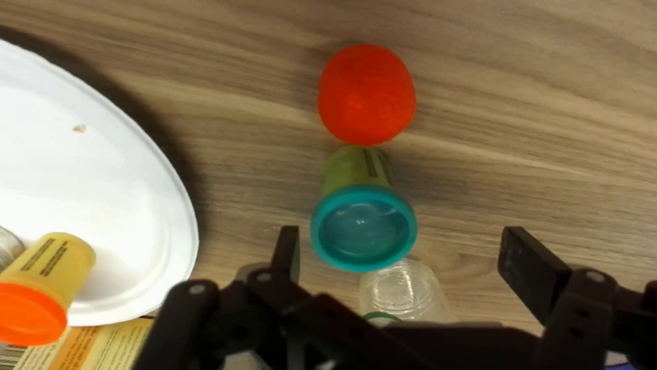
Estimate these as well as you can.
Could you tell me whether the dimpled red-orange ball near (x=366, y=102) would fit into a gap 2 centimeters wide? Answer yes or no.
No

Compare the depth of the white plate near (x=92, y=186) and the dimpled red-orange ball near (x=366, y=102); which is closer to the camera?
The dimpled red-orange ball

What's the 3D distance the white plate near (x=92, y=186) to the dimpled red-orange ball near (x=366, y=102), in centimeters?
Around 17.8 centimeters

